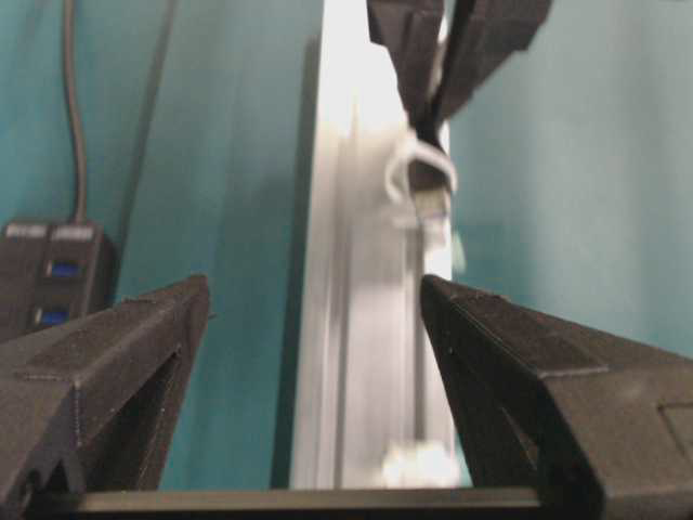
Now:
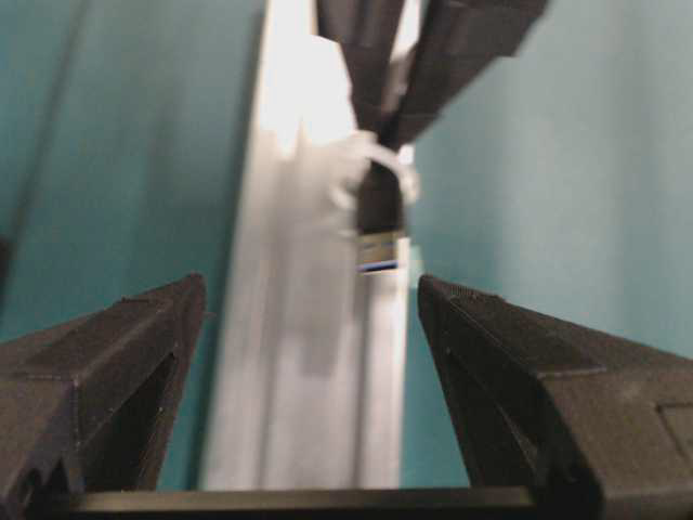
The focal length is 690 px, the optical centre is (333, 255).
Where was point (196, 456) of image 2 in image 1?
[282, 408]
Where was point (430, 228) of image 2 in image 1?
[471, 216]
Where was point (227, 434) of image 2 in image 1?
[309, 386]
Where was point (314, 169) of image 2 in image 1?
[371, 169]
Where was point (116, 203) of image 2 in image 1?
[205, 204]
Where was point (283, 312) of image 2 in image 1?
[350, 287]
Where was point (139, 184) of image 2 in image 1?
[223, 188]
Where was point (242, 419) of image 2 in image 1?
[320, 374]
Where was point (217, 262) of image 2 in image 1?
[291, 250]
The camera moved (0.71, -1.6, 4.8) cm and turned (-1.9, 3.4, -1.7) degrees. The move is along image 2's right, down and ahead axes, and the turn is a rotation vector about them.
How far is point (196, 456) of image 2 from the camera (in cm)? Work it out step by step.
Match in image 1: (282, 408)
Lens distortion: small
With the camera's turn undone = (282, 408) rotated by (1.9, -3.4, 1.7) degrees = (237, 383)
Shift in y = 383 - 456 = -73 px
Pixels from centre = 383 - 255 = 128 px
Depth = (focal length · move down - pixels from centre · move ahead) / shift = (690 · (-1.6) - 128 · 4.8) / (-73) = (-1104 - 614.4) / (-73) = -1718.4 / (-73) = 23.5 cm
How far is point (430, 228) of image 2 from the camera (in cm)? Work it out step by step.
Match in image 1: (471, 216)
Lens distortion: small
With the camera's turn undone = (471, 216) rotated by (1.9, -3.4, 1.7) degrees = (431, 197)
Shift in y = 197 - 228 = -31 px
Pixels from centre = 197 - 255 = -58 px
Depth = (focal length · move down - pixels from centre · move ahead) / shift = (690 · (-1.6) - (-58) · 4.8) / (-31) = (-1104 - (-278.4)) / (-31) = -825.6 / (-31) = 26.6 cm
